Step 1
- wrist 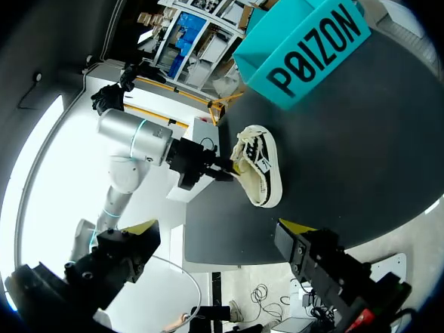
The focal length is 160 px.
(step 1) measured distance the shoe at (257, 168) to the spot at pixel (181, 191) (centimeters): 52.5
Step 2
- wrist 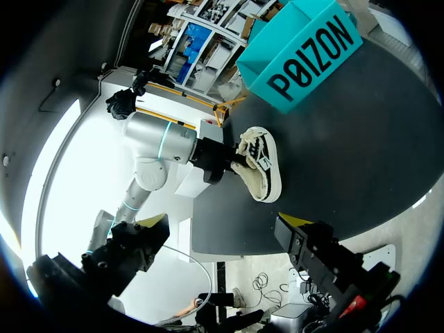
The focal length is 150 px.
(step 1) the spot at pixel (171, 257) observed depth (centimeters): 137.9
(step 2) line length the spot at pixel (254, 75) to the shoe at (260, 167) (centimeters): 37.6
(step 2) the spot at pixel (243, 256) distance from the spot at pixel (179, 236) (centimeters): 76.8
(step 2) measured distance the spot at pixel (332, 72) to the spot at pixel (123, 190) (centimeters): 197.4
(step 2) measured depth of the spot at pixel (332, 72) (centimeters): 25.9
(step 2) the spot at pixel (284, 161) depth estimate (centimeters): 37.9
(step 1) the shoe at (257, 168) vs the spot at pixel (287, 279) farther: spot at pixel (287, 279)
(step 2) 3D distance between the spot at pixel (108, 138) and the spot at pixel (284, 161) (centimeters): 214.8
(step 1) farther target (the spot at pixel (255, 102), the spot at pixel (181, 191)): spot at pixel (181, 191)
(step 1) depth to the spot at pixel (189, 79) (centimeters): 221.2
